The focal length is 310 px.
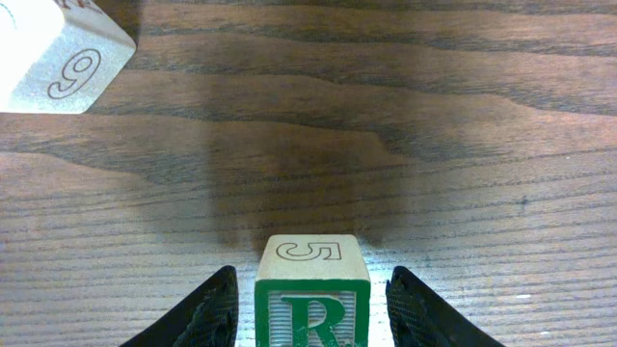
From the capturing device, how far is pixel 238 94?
100 mm

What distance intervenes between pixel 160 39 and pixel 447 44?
0.089 m

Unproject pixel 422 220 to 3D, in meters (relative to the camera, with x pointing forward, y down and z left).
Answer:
(0.107, 0.016, -0.038)

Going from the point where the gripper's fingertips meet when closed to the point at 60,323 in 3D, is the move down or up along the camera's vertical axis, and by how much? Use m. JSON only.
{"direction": "down", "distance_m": 0.022}

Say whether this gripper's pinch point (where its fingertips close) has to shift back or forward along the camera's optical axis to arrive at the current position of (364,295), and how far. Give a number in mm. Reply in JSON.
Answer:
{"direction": "back", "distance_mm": 19}

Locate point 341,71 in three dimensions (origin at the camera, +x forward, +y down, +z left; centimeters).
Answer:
(9.8, -3.2, -1.0)

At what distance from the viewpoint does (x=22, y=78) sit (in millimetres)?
71

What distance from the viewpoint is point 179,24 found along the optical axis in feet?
0.315

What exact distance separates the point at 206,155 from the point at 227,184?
0.038ft

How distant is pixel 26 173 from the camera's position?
10.5cm

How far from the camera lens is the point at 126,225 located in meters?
0.108

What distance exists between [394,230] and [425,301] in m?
0.036

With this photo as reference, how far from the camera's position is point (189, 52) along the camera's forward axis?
9.7 cm

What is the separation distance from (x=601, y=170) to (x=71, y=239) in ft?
0.600

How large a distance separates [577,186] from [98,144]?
161mm

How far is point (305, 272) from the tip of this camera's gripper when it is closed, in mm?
18

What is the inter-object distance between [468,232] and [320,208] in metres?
0.052

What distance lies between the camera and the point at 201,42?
0.097 meters

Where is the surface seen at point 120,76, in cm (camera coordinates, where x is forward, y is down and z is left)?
(9.9, -3.1, 6.1)

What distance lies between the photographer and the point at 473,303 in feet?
0.370

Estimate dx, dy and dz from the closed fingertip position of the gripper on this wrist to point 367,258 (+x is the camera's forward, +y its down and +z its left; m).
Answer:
(0.014, -0.004, -0.021)

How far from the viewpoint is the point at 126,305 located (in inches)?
4.47
